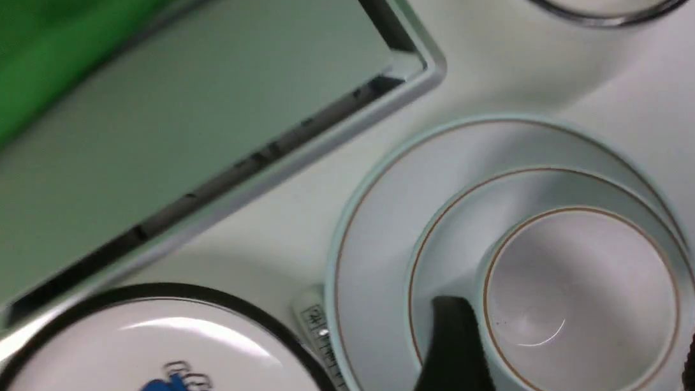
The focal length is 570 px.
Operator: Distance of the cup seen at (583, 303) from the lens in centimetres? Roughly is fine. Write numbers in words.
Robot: Twenty-seven centimetres.
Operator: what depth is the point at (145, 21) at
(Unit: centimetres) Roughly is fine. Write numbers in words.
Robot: Twenty-nine centimetres.
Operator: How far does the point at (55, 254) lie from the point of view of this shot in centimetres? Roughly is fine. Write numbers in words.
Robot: Twenty-nine centimetres.
